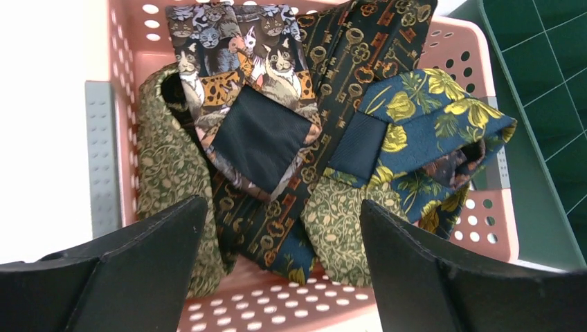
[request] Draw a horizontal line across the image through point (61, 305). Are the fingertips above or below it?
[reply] above
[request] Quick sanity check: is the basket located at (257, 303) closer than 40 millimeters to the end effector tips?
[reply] no
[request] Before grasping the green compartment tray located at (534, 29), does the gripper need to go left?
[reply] no
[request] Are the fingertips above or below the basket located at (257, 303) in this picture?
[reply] above
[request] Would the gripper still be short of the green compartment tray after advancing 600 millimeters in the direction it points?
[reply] no
